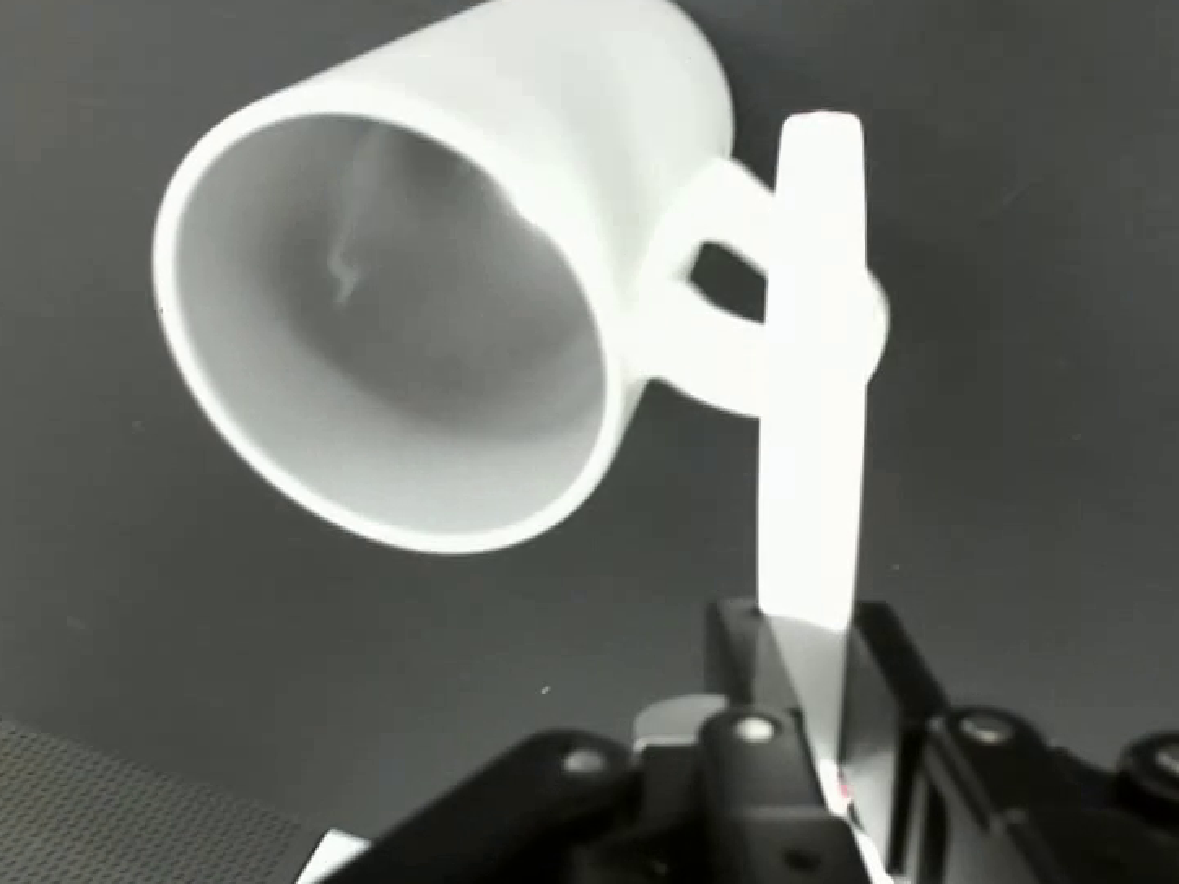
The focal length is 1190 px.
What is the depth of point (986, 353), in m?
0.31
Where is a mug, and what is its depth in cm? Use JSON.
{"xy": [438, 218], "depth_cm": 28.0}
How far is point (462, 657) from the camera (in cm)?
44.0
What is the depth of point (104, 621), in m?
0.49
